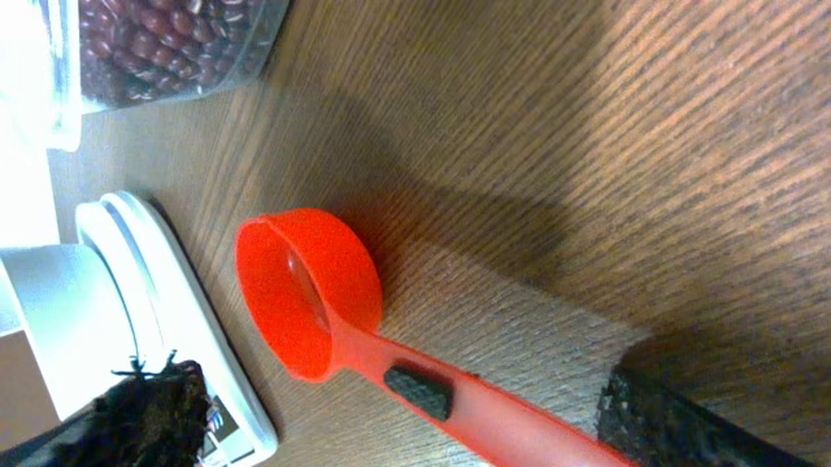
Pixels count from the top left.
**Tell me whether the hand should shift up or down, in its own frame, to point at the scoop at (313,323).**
down

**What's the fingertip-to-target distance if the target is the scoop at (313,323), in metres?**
approx. 0.073 metres

